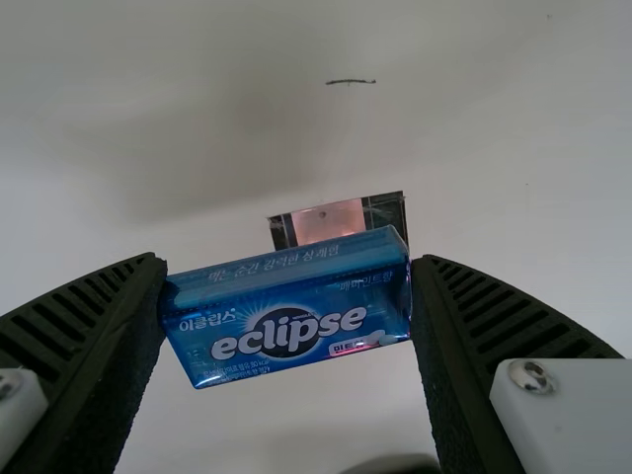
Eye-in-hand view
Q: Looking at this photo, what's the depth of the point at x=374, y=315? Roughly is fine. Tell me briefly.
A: Measured from the camera, the point at x=374, y=315 is 5 inches away.
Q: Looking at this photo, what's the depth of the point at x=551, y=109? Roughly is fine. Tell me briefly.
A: Measured from the camera, the point at x=551, y=109 is 7 inches away.
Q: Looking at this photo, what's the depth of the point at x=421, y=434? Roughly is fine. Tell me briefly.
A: Measured from the camera, the point at x=421, y=434 is 10 inches away.
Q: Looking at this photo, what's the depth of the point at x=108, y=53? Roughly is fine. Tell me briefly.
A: Measured from the camera, the point at x=108, y=53 is 6 inches away.
